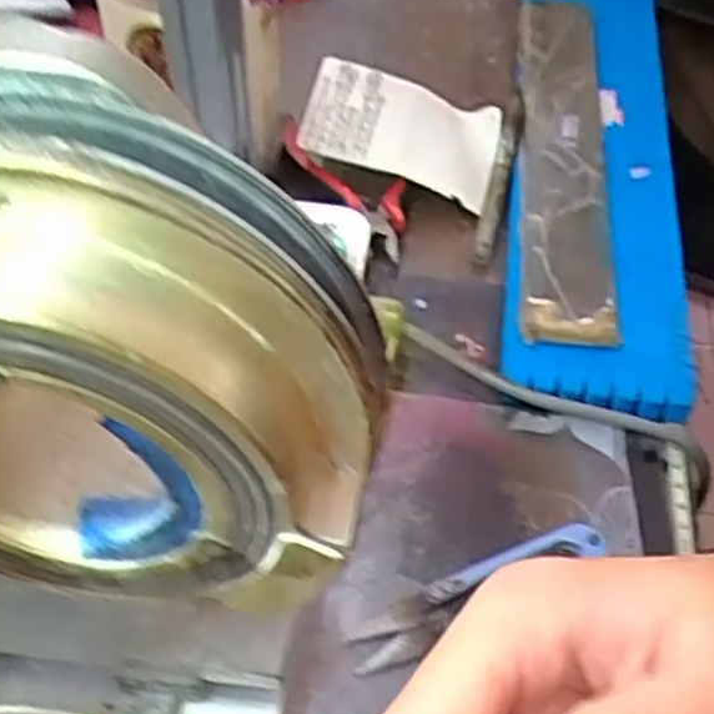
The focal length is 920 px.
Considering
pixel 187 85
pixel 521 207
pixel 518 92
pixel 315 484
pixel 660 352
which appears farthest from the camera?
pixel 518 92

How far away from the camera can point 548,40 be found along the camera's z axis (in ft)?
1.762

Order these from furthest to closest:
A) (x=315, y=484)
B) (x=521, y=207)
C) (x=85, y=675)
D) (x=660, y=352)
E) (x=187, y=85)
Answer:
(x=521, y=207), (x=660, y=352), (x=187, y=85), (x=85, y=675), (x=315, y=484)

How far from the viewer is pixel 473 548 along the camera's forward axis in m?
0.347

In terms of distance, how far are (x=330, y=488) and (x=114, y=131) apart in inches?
3.19

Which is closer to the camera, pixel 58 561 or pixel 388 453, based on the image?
pixel 58 561

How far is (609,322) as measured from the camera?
0.401m

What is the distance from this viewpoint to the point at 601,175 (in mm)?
467

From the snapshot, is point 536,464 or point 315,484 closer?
point 315,484

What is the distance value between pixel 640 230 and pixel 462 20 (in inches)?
7.39

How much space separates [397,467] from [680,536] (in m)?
0.116

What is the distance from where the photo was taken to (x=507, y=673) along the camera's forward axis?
0.559 ft

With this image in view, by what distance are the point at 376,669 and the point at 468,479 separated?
90 millimetres

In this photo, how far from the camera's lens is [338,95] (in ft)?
1.563

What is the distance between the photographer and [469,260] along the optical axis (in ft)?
1.490

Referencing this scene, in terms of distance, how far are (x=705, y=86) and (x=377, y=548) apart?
524 mm

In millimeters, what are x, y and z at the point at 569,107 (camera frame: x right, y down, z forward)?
(113, -129, 503)

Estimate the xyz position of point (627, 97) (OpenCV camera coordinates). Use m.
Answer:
(0.143, -0.135, 0.505)

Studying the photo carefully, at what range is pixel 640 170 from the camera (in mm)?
477

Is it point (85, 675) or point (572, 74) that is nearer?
point (85, 675)

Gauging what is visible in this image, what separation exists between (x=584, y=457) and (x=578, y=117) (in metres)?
0.203

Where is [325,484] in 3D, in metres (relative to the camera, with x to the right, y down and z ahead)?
(-0.007, 0.028, 0.195)

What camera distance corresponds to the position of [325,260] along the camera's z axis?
180 millimetres
